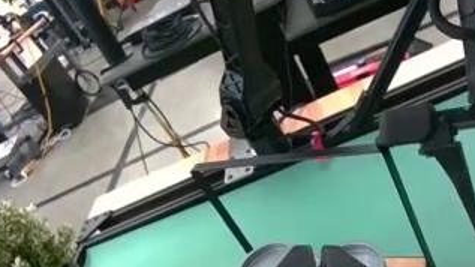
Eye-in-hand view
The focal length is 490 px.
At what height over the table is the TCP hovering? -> About 322mm
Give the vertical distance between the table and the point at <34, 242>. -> About 172mm
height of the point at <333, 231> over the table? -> About 0mm
